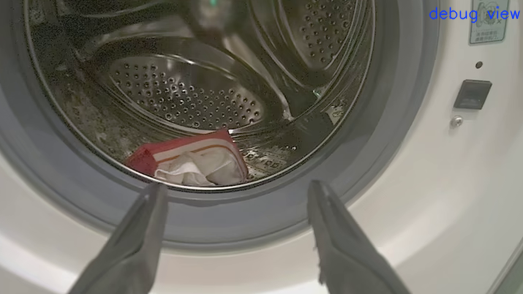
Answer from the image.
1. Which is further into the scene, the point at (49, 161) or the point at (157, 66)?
the point at (157, 66)
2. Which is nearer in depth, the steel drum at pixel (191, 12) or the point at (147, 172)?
the point at (147, 172)
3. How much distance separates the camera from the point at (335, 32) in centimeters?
59.8 cm
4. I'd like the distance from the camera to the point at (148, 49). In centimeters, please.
58.6 cm
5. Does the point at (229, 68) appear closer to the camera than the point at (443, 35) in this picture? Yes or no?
no
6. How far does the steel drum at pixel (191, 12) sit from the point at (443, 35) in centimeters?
41.0 cm
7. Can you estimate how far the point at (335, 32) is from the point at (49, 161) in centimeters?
47.4 cm
